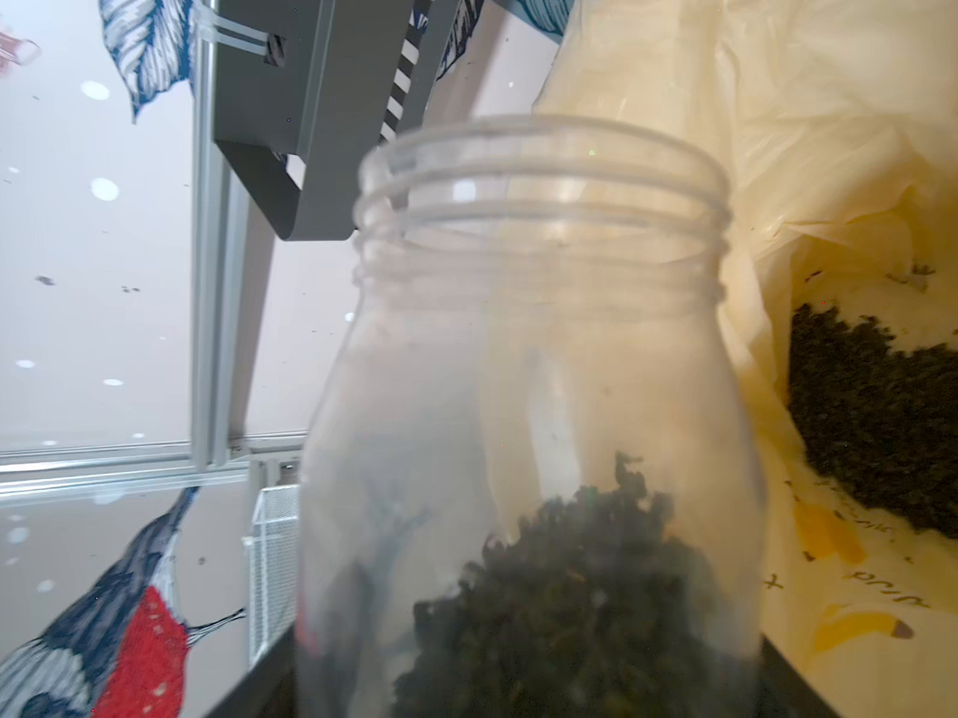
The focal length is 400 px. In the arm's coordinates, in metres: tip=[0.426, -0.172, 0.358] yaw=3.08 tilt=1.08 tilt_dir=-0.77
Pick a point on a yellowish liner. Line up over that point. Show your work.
Yellowish liner: at (868, 185)
Going straight down, the gripper lands at: (506, 579)
Error right in the image ≈ 0.021 m
Error up in the image ≈ 0.163 m
Image right, in the arm's axes = (cos(yaw), sin(yaw)) = (cos(3.08), sin(3.08)) = (-0.998, 0.062)
Image up, in the arm's axes = (-sin(yaw), cos(yaw)) = (-0.062, -0.998)
Move = error right × image right + error up × image up = 0.021 × (-0.998, 0.062) + 0.163 × (-0.062, -0.998) = (-0.031, -0.161) m
Target = tip + move = (0.426, -0.172) + (-0.031, -0.161) = (0.395, -0.333) m
Distance to move = √((-0.031)² + (-0.161)²) = 0.164 m
Lined up before the move (within 0.02 m)? 0.164 ≥ 0.02, so no
